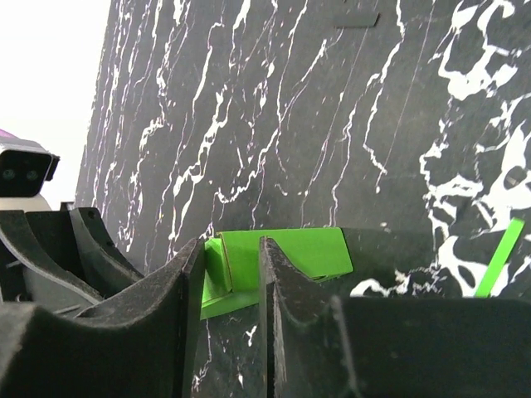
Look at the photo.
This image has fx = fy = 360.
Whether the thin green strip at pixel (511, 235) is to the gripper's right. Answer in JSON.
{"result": true}
